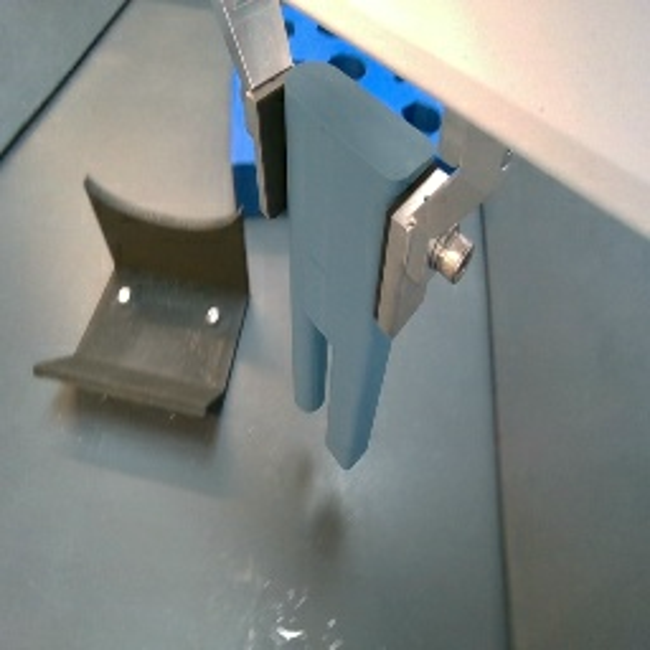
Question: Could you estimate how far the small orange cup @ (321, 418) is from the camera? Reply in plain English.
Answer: I don't see a small orange cup.

Question: Please report the distance between the lens and the block @ (245, 184). Reply in plain English.
Answer: The block @ (245, 184) is at a depth of 36.1 centimeters.

Question: Point to a curved notch.
Answer: (151, 333)

